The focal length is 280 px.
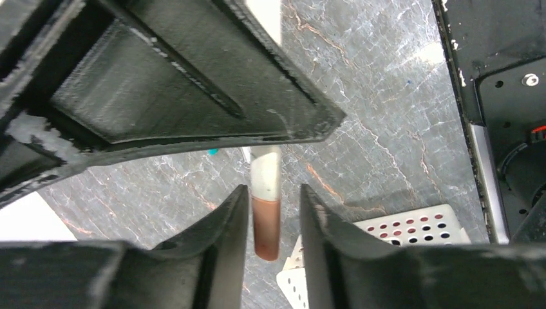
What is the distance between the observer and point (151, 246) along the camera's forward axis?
0.510 meters

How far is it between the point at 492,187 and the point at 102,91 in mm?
351

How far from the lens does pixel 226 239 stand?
8.1 cm

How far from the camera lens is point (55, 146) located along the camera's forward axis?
0.071 meters

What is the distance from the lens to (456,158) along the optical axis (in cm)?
28.7

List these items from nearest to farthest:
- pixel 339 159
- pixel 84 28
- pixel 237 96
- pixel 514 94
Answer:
pixel 84 28 < pixel 237 96 < pixel 514 94 < pixel 339 159

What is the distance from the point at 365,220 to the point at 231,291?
11.80 inches

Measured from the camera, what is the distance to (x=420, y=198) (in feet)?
1.045

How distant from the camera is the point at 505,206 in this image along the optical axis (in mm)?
288

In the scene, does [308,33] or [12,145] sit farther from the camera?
[308,33]

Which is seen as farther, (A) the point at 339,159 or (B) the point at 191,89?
(A) the point at 339,159

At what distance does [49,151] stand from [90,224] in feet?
1.873

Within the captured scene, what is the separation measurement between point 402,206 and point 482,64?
16.8 centimetres

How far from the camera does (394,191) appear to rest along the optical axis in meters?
0.324

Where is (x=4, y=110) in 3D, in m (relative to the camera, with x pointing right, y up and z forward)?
(-0.062, 0.010, 0.063)

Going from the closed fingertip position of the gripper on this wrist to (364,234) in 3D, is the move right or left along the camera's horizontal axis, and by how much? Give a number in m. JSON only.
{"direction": "right", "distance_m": 0.029}

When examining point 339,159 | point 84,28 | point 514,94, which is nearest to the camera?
point 84,28

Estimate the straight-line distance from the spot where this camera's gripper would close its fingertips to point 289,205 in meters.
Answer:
0.232

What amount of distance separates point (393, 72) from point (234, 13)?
230 mm

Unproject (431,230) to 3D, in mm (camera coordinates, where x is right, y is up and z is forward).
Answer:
(157, -77, 281)

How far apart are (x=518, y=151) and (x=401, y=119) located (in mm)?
103

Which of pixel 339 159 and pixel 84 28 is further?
pixel 339 159

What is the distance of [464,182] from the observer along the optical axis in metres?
0.296

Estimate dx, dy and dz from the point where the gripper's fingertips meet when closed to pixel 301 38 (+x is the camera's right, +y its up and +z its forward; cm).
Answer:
(2.6, 13.5, 12.7)

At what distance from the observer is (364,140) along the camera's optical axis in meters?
0.306

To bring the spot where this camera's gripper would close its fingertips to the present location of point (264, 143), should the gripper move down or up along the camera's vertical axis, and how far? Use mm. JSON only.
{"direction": "up", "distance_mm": 23}

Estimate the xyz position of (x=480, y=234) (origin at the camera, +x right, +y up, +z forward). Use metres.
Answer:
(0.234, -0.091, 0.317)
